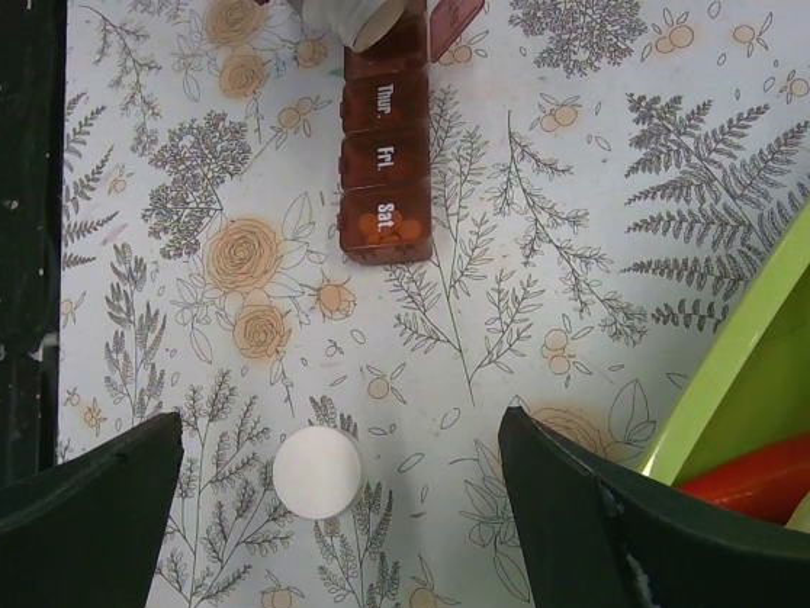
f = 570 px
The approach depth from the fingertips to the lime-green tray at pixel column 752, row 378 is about 45 mm.
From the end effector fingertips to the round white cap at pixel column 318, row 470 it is 93 mm.
